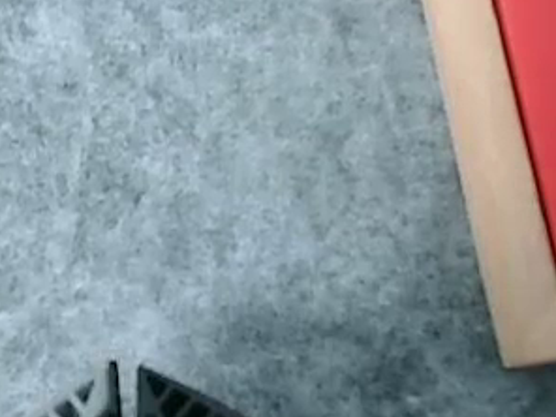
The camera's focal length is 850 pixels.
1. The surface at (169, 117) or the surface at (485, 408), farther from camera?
the surface at (169, 117)
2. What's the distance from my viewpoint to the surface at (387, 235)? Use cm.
approximately 14.2 centimetres
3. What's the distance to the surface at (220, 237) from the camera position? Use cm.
approximately 14.7 centimetres
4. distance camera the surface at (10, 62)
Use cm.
approximately 16.3 centimetres
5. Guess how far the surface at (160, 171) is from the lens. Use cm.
approximately 15.2 centimetres
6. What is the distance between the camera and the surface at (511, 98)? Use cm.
approximately 13.7 centimetres
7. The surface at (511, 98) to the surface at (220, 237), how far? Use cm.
approximately 5.2 centimetres
